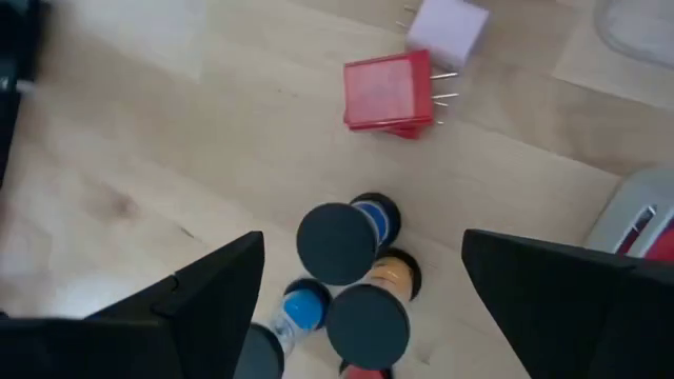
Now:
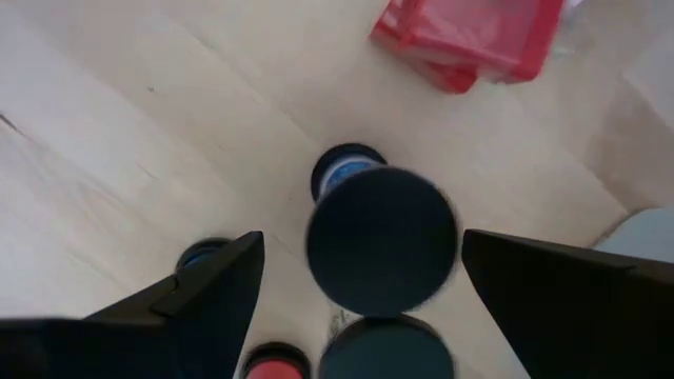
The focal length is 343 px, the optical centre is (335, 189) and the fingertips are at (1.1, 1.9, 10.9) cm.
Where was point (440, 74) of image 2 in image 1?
[395, 133]
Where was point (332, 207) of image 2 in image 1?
[304, 228]
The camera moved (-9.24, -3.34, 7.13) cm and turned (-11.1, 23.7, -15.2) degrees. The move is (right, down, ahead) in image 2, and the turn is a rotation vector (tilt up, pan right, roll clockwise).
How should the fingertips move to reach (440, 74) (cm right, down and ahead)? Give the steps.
Match in image 1: (395, 133)
Lens distortion: small
With the camera's turn undone = (395, 133) rotated by (11.1, -23.7, 15.2) degrees = (275, 61)
Parallax in x = 275 - 440 = -165 px
Pixels from centre = 275 - 335 = -60 px
Depth = (focal length * move right - pixels from centre * move ahead) / parallax = (343 * (-9.24) - (-60) * 7.13) / (-165) = (-3169.32 - (-427.8)) / (-165) = -2741.52 / (-165) = 16.6 cm
Right of the camera = (x - centre x) * depth / focal length = (440 - 335) * 16.6 / 343 = 5.1 cm
Down from the camera = (y - centre y) * depth / focal length = (74 - 189) * 16.6 / 343 = -5.6 cm
From the fingertips = (right, down, depth) - fingertips = (5.1, -5.6, 16.6) - (1.1, 1.9, 10.9) = (4.0, -7.5, 5.7) cm
Would closing now pinch that exact spot? no
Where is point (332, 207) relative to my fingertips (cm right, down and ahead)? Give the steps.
Match in image 1: (304, 228)
Lens distortion: small
With the camera's turn undone = (304, 228) rotated by (11.1, -23.7, 15.2) degrees = (146, 130)
Parallax in x = 146 - 332 = -186 px
Pixels from centre = 146 - 335 = -189 px
Depth = (focal length * move right - pixels from centre * move ahead) / parallax = (343 * (-9.24) - (-189) * 7.13) / (-186) = (-3169.32 - (-1347.57)) / (-186) = -1821.75 / (-186) = 9.8 cm
Right of the camera = (x - centre x) * depth / focal length = (332 - 335) * 9.8 / 343 = -0.1 cm
Down from the camera = (y - centre y) * depth / focal length = (207 - 189) * 9.8 / 343 = 0.5 cm
From the fingertips = (right, down, depth) - fingertips = (-0.1, 0.5, 9.8) - (1.1, 1.9, 10.9) = (-1.2, -1.4, -1.1) cm
Would closing now pinch that exact spot? maybe
